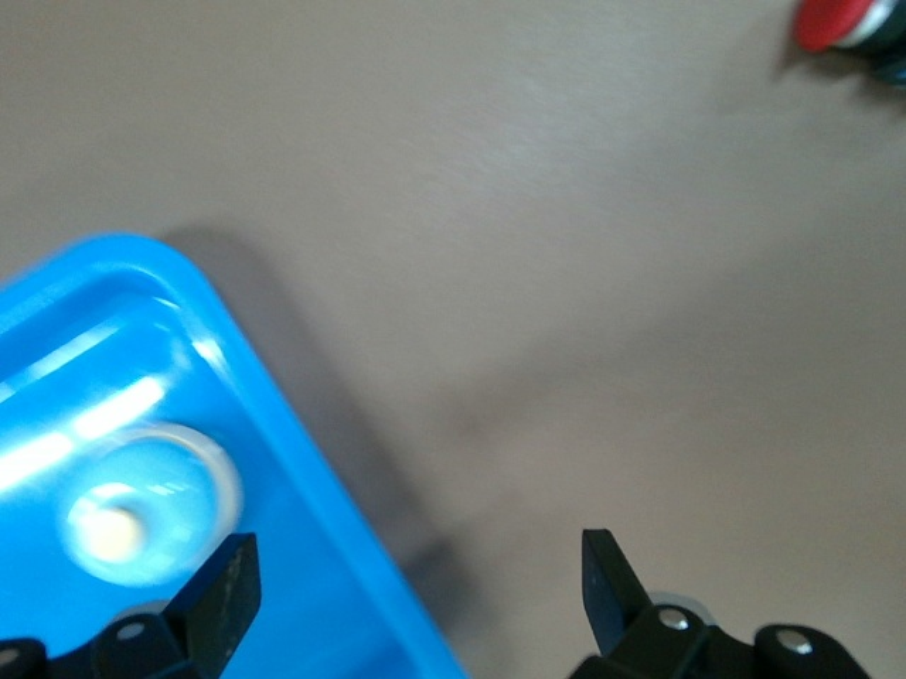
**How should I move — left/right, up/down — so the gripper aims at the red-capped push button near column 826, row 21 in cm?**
16.3 centimeters right and 18.3 centimeters up

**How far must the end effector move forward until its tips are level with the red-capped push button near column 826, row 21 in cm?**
around 7.9 centimeters

